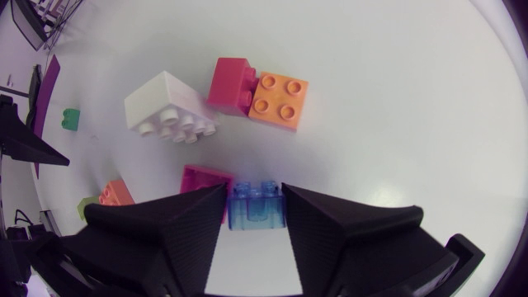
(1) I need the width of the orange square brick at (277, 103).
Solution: approximately 1.2 in
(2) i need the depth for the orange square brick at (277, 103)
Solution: approximately 4.4 in
